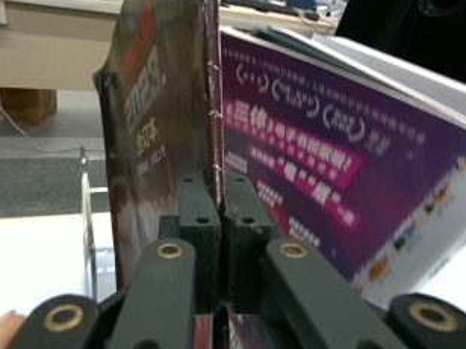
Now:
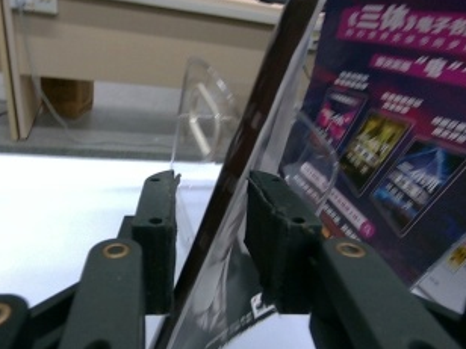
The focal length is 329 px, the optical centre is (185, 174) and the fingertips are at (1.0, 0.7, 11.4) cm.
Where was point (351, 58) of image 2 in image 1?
[233, 142]
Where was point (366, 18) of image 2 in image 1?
[239, 112]
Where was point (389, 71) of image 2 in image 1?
[261, 163]
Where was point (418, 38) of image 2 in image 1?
[277, 141]
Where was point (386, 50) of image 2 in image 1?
[257, 143]
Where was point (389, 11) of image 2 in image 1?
[254, 111]
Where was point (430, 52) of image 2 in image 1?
[286, 156]
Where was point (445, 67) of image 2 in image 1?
[296, 173]
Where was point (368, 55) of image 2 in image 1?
[245, 143]
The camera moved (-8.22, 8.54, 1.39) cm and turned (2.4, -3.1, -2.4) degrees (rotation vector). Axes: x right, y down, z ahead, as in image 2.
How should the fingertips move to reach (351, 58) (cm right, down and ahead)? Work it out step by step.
Match in image 1: (233, 142)
Lens distortion: small
With the camera's turn undone = (233, 142) rotated by (-2.4, 3.1, 2.4) degrees = (252, 158)
Shift in y = 158 − 58 = 100 px
Pixels from centre = 158 − 174 = -16 px
Depth = (focal length × move down − pixels from centre × move ahead) / shift = (329 × 8.54 − (-16) × 1.39) / 100 = (2809.66 − (-22.24)) / 100 = 2831.9 / 100 = 28.3 cm
Right of the camera ≈ 14.4 cm
Down from the camera ≈ -10.1 cm
Offset = (right, down, depth) − fingertips = (14.4, -10.1, 28.3) − (1.0, 0.7, 11.4) = (13.4, -10.8, 16.9) cm
Would closing now pinch that exact spot? no
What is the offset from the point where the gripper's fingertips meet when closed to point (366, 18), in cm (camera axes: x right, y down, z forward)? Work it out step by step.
Match in image 1: (239, 112)
Lens distortion: small
With the camera's turn undone = (239, 112) rotated by (-2.4, 3.1, 2.4) degrees = (259, 128)
Shift in y = 128 − 18 = 110 px
Pixels from centre = 128 − 174 = -46 px
Depth = (focal length × move down − pixels from centre × move ahead) / shift = (329 × 8.54 − (-46) × 1.39) / 110 = (2809.66 − (-63.94)) / 110 = 2873.6 / 110 = 26.1 cm
Right of the camera ≈ 14.5 cm
Down from the camera ≈ -12.5 cm
Offset = (right, down, depth) − fingertips = (14.5, -12.5, 26.1) − (1.0, 0.7, 11.4) = (13.5, -13.2, 14.7) cm
Would closing now pinch that exact spot? no
